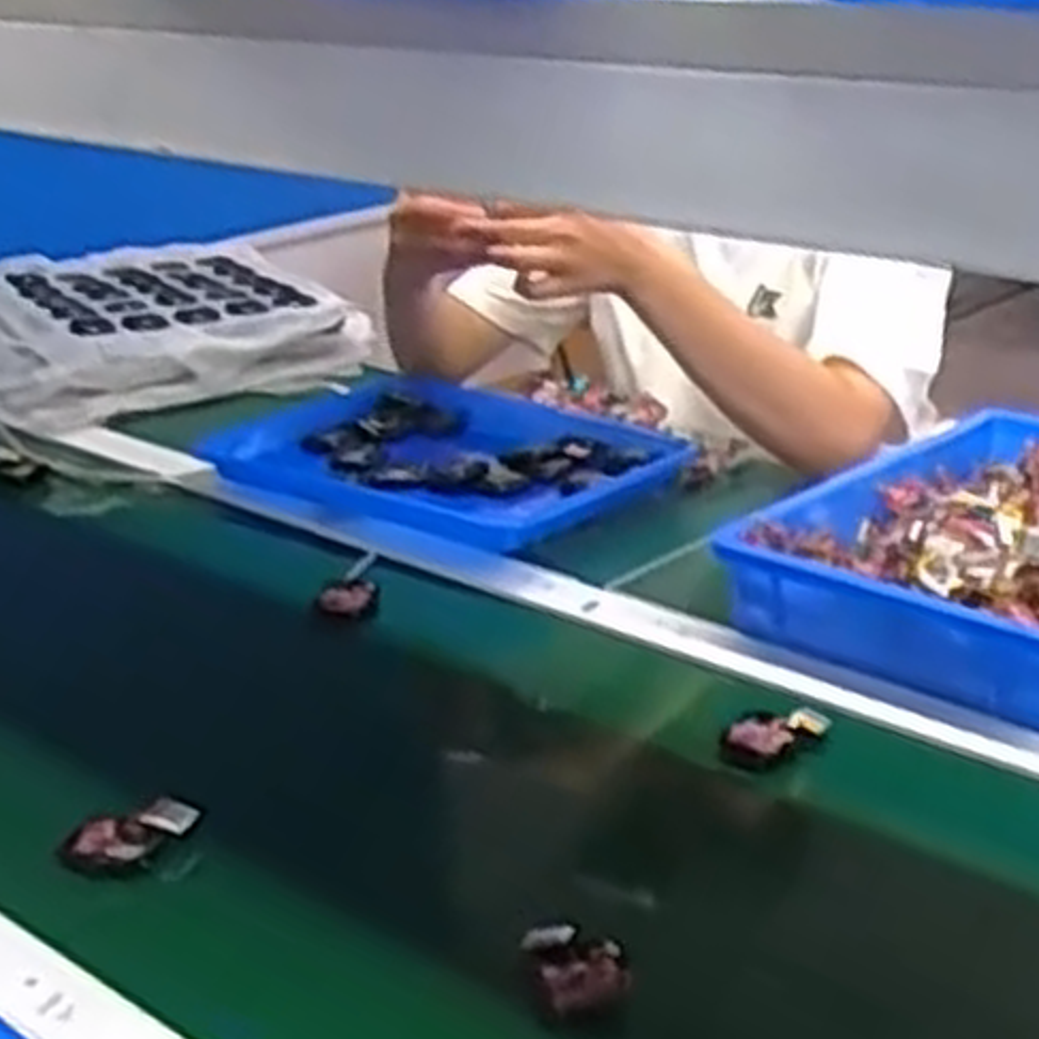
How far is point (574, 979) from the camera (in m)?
0.678
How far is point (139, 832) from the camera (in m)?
0.778
